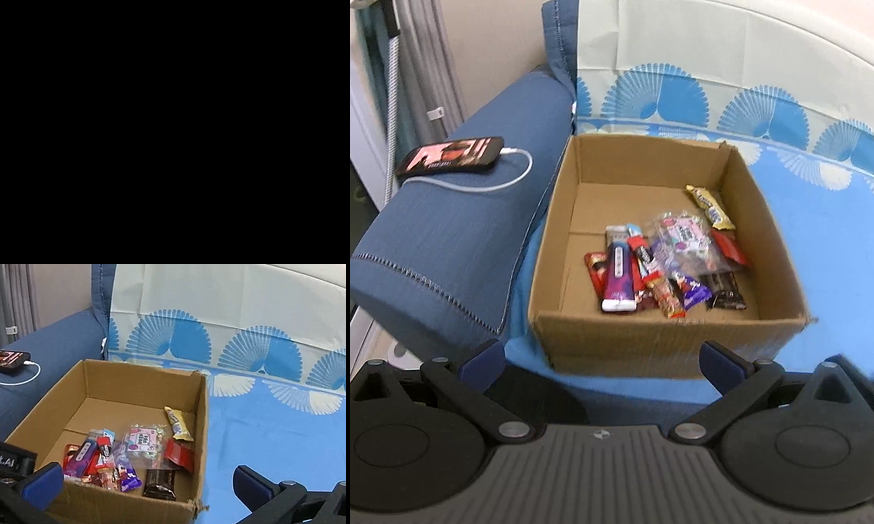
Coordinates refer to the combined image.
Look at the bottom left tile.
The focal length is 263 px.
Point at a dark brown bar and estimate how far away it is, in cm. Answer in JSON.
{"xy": [160, 483], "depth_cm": 39.5}
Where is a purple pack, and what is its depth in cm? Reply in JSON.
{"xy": [81, 455], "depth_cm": 43.4}
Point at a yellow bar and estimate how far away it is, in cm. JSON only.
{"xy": [178, 428], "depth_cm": 50.9}
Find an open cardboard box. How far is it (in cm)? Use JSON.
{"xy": [133, 509], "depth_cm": 28.5}
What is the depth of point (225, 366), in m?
0.788
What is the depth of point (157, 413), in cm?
59.1
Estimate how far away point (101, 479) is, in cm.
40.8
